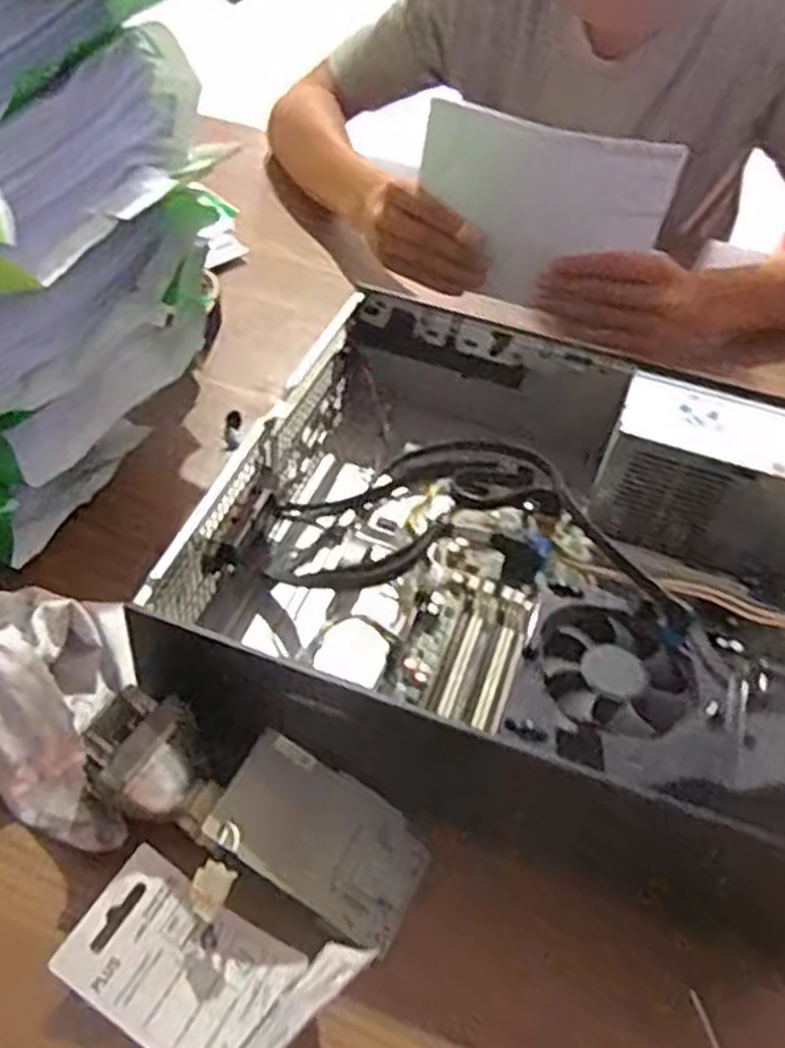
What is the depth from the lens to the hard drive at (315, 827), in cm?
43.7
